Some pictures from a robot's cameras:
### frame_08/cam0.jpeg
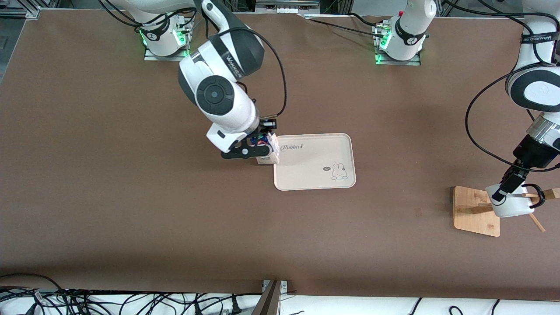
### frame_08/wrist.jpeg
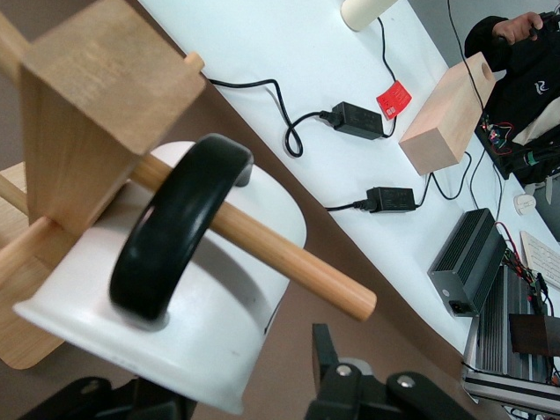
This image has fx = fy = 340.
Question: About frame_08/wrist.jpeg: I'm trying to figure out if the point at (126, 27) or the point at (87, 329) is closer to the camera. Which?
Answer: The point at (126, 27)

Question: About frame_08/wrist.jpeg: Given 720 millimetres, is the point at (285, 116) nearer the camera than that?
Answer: Yes

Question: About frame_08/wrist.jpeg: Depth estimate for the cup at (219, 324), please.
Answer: About 115 millimetres

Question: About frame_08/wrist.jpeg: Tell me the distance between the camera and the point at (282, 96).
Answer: About 565 millimetres

